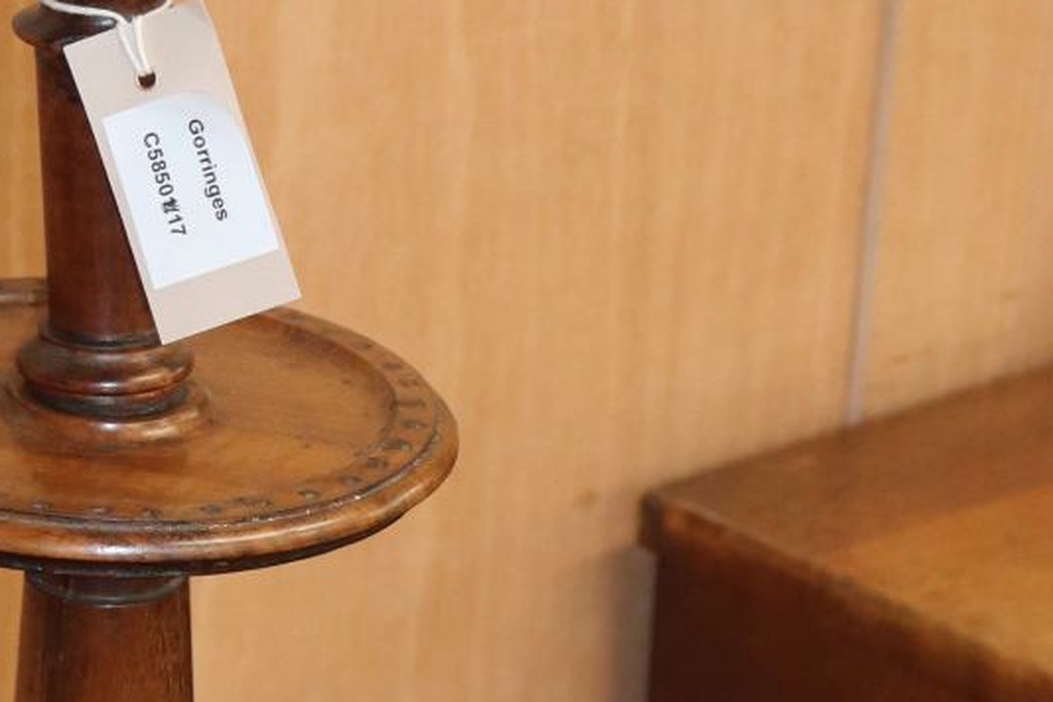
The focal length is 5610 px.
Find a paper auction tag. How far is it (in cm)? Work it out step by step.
Location: (180, 170)
Opposite edges: (133, 22), (233, 320)
Size in the image = √((233 − 133)² + (320 − 22)²) = 314 px
True size ≈ 7.8 cm
Depth = focal length × true size ÷ size in the image = 5610 × 7.8 ÷ 314 = 139.4 cm
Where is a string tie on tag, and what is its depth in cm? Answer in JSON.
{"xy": [60, 4], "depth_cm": 139.0}
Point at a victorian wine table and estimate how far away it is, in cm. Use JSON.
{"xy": [81, 450], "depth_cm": 140.2}
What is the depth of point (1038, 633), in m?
1.805
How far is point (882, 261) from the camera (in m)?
1.991
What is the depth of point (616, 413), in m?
1.937
